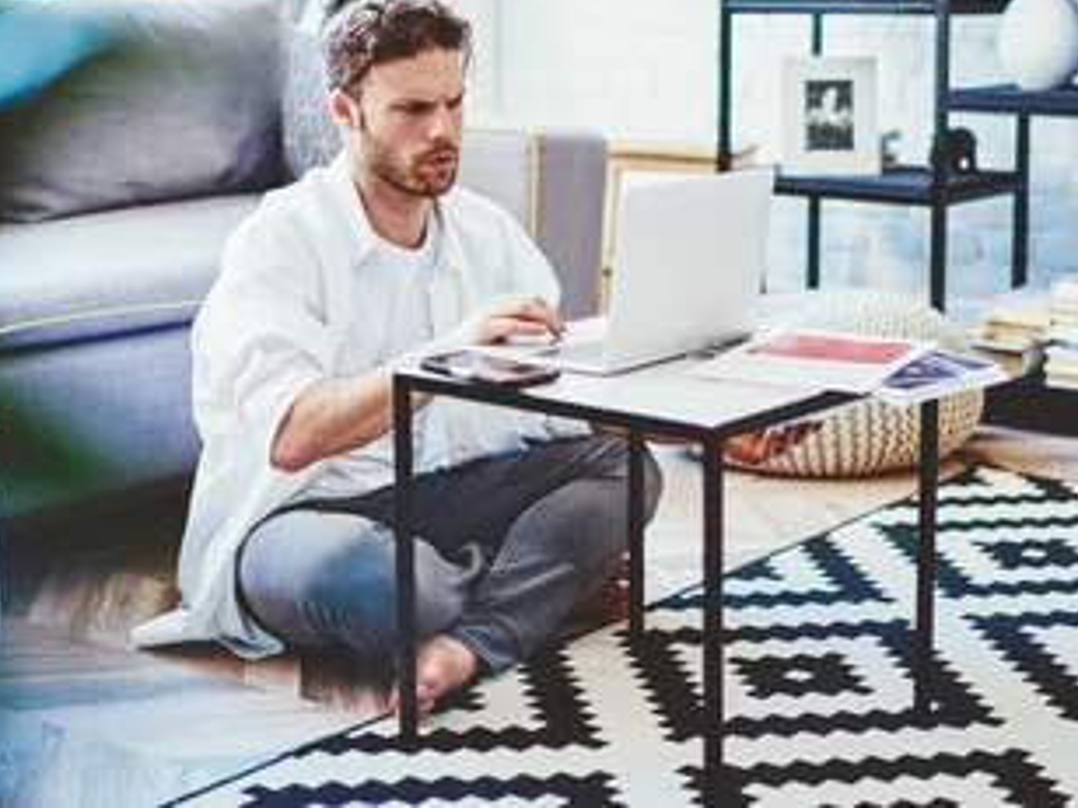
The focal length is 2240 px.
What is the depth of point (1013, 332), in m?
4.062
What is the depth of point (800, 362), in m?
2.304
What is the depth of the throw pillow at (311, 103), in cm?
388.5
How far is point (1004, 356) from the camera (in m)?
4.059
